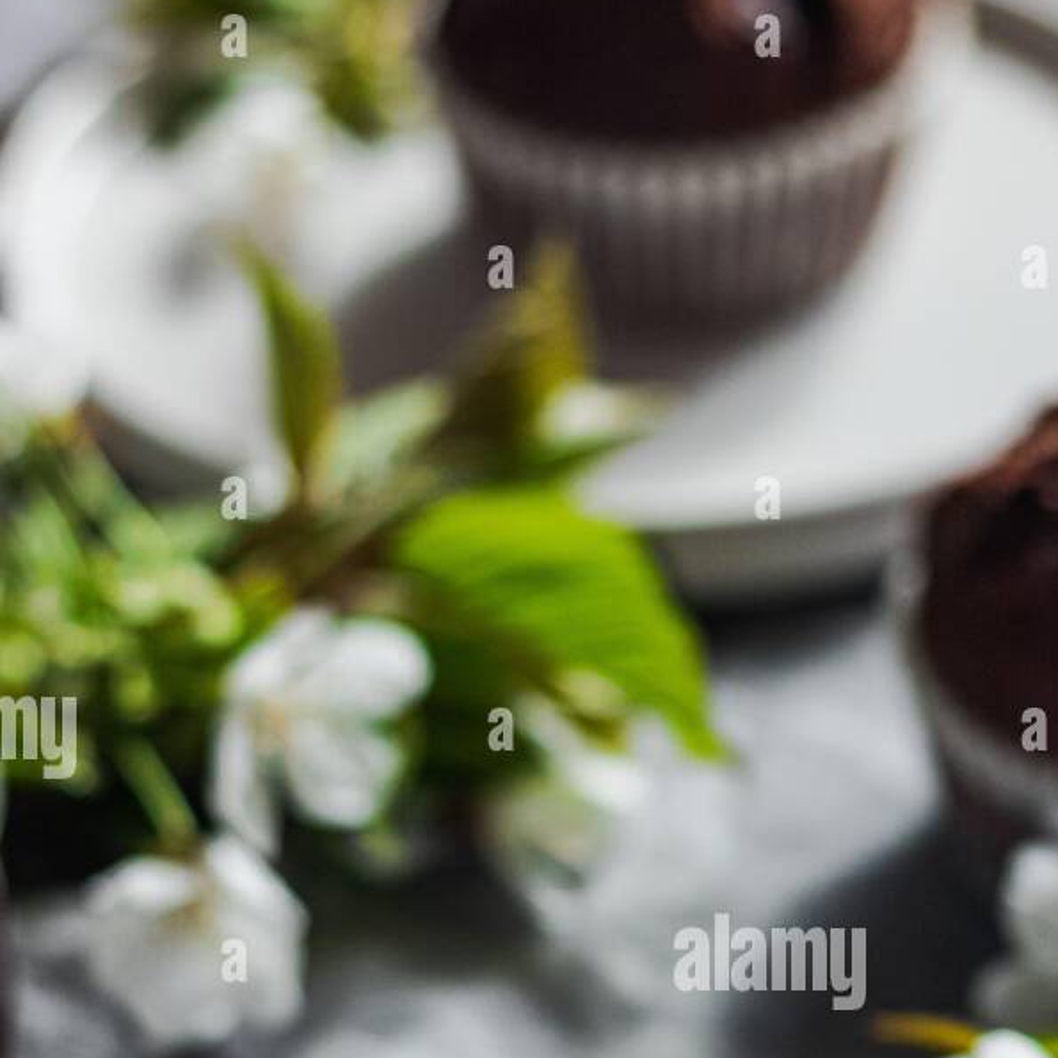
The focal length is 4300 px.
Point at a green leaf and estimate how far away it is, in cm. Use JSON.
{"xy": [555, 601], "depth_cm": 53.7}
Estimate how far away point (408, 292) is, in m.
0.64
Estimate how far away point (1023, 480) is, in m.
0.53
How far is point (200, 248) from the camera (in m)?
0.64
